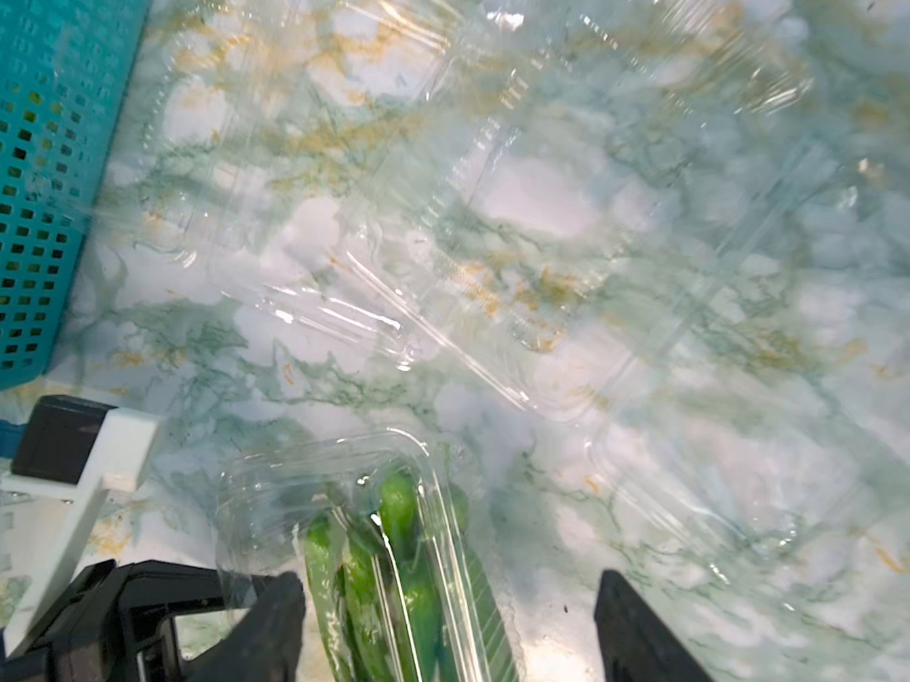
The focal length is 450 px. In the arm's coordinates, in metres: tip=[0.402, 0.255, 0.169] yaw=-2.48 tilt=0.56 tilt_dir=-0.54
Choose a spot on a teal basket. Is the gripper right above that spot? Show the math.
Teal basket: pixel (20, 17)
Going straight down, the gripper lands at: (497, 458)
Offset right in the image ≈ -0.259 m
Offset up in the image ≈ 0.224 m
Image right, in the arm's axes = (cos(yaw), sin(yaw)) = (cos(-2.48), sin(-2.48)) = (-0.789, -0.614)
Image up, in the arm's axes = (-sin(yaw), cos(yaw)) = (0.614, -0.789)
Move = offset right * image right + offset up * image up = -0.259 * (-0.789, -0.614) + 0.224 * (0.614, -0.789) = (0.342, -0.018) m
Target = tip + move = (0.402, 0.255) + (0.342, -0.018) = (0.744, 0.237) m
Length of the move = sqrt(0.342^2 + (-0.018)^2) = 0.342 m
Lined up (within 0.02 m)? 0.342 >= 0.02, so no
